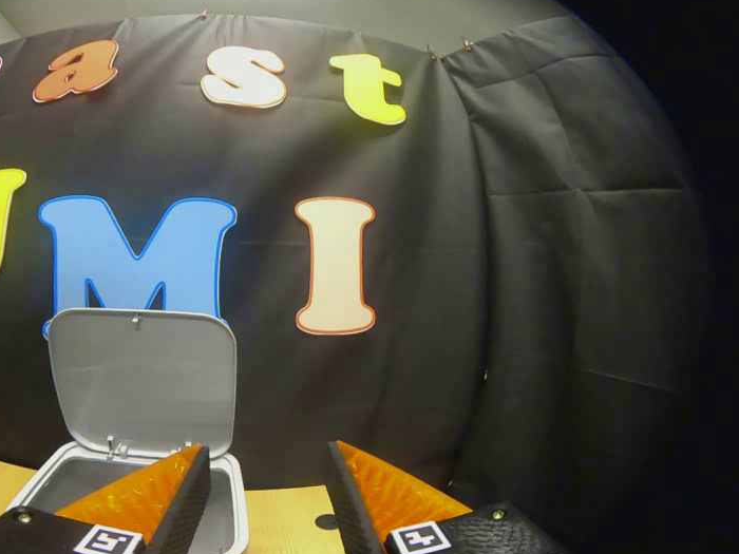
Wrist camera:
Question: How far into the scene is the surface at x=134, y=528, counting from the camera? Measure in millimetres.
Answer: 52 millimetres

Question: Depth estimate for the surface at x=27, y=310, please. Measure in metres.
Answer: 0.336 metres

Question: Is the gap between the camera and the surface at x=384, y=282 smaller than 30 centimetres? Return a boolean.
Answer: False

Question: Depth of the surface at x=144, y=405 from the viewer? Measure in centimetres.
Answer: 25.6 centimetres

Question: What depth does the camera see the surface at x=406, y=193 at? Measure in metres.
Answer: 0.719 metres

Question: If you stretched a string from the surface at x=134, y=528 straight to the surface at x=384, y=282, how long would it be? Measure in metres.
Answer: 0.638 metres

